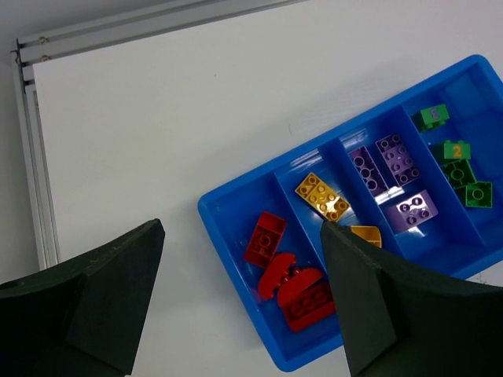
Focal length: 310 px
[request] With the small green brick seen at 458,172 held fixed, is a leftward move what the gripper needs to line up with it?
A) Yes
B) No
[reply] B
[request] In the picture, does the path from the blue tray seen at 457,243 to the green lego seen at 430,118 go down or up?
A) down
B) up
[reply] B
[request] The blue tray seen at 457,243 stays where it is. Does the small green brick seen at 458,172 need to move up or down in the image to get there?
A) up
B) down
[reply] B
